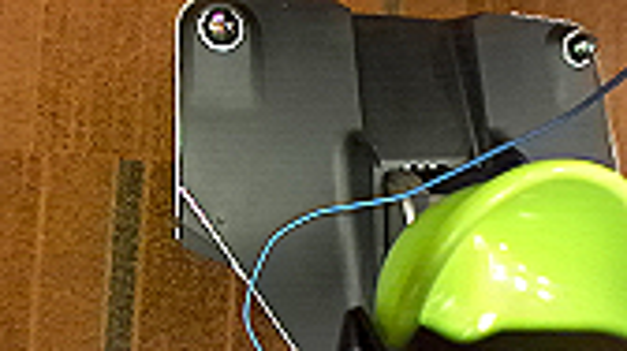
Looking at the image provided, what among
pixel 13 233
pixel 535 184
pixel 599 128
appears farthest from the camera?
pixel 13 233

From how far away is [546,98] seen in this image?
0.519 metres

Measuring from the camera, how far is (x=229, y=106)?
0.415 metres

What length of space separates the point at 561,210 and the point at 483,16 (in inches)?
19.38

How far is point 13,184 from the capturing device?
609 mm

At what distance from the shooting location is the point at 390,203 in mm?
360

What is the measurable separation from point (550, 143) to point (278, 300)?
18.06 inches

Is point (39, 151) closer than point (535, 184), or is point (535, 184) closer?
point (535, 184)

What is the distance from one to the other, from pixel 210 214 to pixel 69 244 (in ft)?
1.371

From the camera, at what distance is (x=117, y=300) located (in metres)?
0.642

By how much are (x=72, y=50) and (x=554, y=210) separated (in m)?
0.780

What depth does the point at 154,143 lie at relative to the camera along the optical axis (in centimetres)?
65.7

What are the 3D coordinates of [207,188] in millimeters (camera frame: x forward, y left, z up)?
(396, 124, -15)

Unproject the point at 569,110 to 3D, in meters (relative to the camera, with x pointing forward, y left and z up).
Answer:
(0.522, -0.395, 0.101)

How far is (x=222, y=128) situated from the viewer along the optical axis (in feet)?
1.346

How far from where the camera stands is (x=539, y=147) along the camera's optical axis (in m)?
0.505

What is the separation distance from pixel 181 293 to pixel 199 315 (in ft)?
0.191

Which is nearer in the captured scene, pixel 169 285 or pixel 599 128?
pixel 599 128

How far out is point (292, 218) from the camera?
399 millimetres

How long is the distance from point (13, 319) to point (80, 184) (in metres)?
0.265

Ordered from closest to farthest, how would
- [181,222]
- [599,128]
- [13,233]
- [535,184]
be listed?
[535,184] < [181,222] < [599,128] < [13,233]

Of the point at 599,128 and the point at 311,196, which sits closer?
the point at 311,196

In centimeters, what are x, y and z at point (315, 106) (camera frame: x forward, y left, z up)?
(43.1, -0.2, 8.8)
